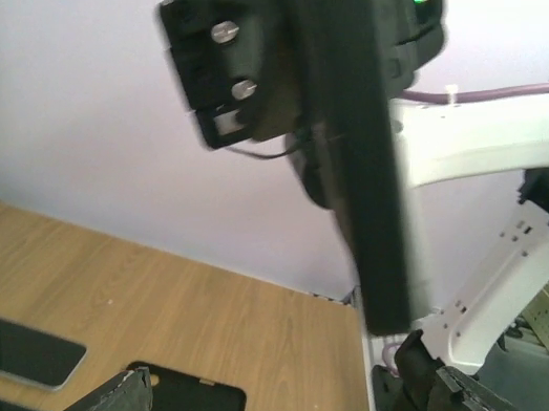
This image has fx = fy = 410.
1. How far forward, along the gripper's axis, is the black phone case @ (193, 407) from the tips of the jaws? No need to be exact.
11 inches
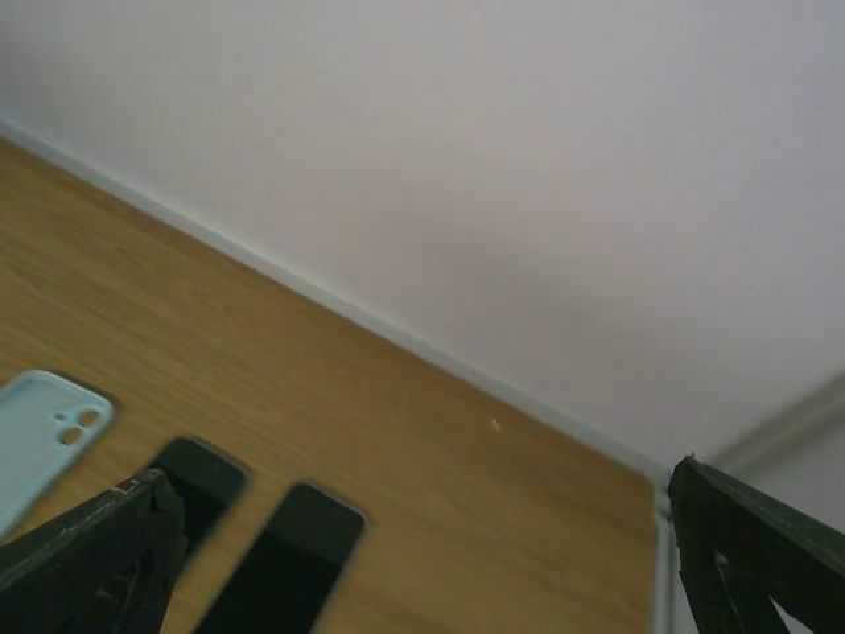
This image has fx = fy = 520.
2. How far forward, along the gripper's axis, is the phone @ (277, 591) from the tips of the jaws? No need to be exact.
7 inches
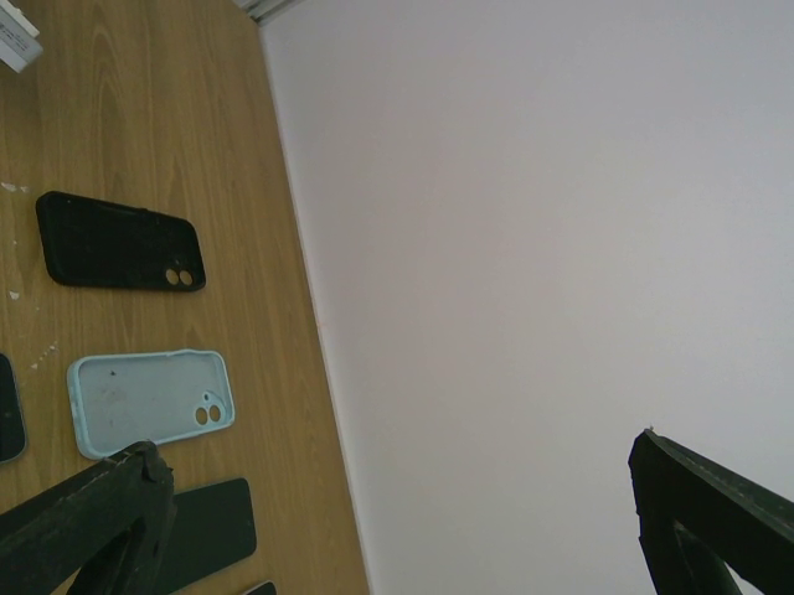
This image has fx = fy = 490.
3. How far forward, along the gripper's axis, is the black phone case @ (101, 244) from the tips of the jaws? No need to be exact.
12 inches
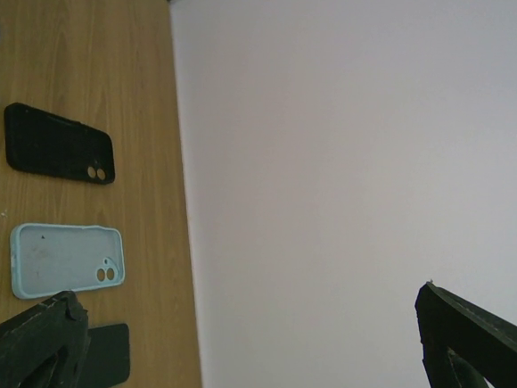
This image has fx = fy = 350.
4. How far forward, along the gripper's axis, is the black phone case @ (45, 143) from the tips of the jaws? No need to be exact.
12 inches
